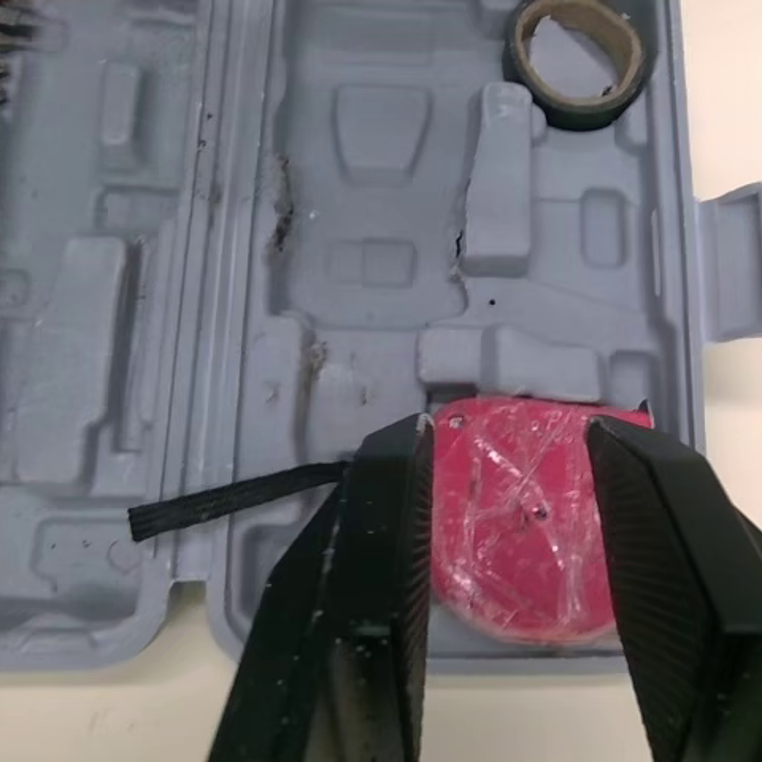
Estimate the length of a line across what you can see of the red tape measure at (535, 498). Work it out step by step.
True size ~ 5.7 cm
Opposite edges: (522, 642), (545, 400)
Apparent size = sqrt((545 - 522)**2 + (642 - 400)**2) = 243 px
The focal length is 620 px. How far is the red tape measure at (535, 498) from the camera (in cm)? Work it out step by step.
Distance from the camera = focal length * true size / apparent size = 620 * 5.7 / 243 = 14.5 cm
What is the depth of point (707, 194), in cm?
19.2
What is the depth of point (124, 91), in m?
0.168
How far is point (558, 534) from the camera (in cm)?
14.9
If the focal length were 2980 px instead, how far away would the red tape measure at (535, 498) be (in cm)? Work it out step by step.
Distance from the camera = focal length * true size / apparent size = 2980 * 5.7 / 243 = 69.9 cm
